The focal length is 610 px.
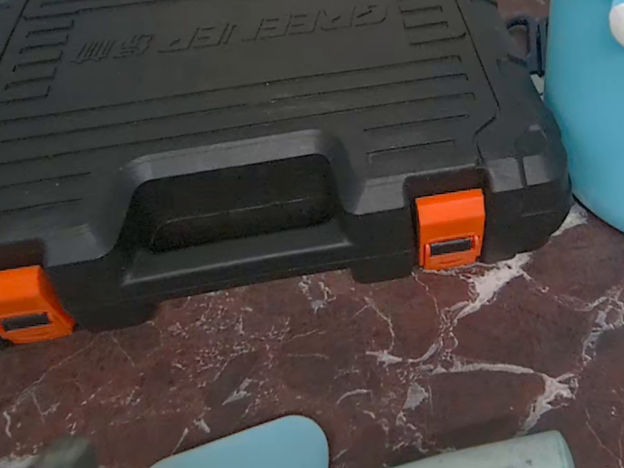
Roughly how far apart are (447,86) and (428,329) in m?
0.132

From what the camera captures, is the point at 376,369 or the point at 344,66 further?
the point at 344,66

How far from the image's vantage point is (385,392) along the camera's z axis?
340 millimetres

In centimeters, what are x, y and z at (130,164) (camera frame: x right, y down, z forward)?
(-9.6, -3.8, 34.8)

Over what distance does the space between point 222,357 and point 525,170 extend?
191 millimetres

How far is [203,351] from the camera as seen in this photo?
36.8 centimetres

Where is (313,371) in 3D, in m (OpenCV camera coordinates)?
(0.004, 0.066, 0.352)

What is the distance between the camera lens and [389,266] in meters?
0.349

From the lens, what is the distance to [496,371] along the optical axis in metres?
0.335

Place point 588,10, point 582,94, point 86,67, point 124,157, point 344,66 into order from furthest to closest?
point 86,67, point 344,66, point 124,157, point 582,94, point 588,10

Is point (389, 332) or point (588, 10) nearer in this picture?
point (588, 10)

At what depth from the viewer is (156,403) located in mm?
357

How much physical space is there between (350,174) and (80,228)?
13.6 cm

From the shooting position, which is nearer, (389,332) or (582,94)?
(582,94)

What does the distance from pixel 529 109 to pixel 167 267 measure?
21.3 cm

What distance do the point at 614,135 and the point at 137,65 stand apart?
0.964ft

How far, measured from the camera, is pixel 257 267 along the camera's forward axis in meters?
0.339

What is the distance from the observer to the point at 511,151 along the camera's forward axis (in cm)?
31.4

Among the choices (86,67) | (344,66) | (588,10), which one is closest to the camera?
(588,10)

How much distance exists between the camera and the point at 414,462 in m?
0.297

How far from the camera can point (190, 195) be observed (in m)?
0.358

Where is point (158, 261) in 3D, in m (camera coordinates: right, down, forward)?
(-0.078, 0.010, 0.343)

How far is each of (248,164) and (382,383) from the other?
0.131 meters
